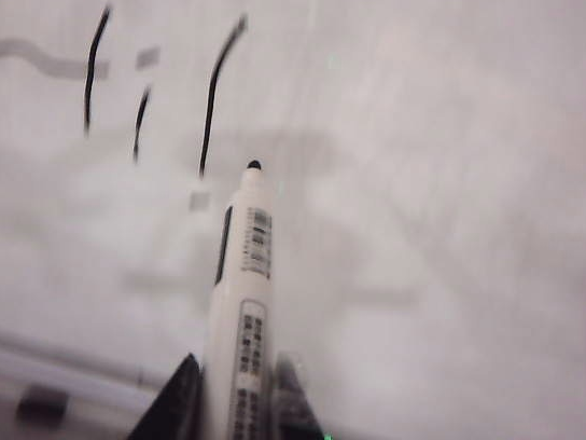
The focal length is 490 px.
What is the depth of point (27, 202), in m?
0.304
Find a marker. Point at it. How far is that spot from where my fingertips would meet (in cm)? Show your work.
Where the fingertips would meet: at (232, 370), depth ≈ 9.6 cm
Marker: at (235, 390), depth ≈ 8.9 cm
Ahead = object depth − fingertip depth = 8.9 − 9.6 = -0.7 cm
Right of the fingertips ≈ 0.1 cm
Down from the fingertips ≈ 0.1 cm
Distance = √(ahead² + right² + down²) = √((-0.7)² + 0.1² + 0.1²) = 0.7 cm
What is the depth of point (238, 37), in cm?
23.3
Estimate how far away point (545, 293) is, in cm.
28.9
